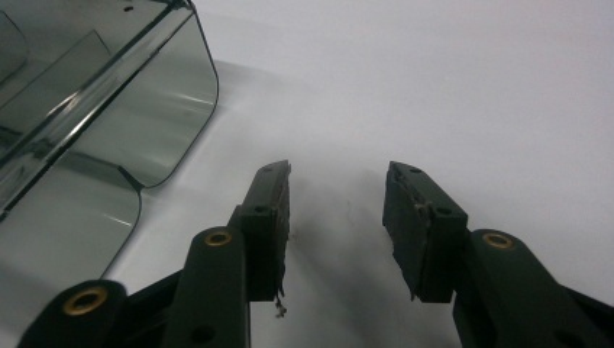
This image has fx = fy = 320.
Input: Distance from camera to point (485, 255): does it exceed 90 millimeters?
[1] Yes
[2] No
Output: 2
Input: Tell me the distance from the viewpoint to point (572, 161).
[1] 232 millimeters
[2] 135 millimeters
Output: 2
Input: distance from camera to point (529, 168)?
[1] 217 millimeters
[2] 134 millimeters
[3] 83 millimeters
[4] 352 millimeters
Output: 2
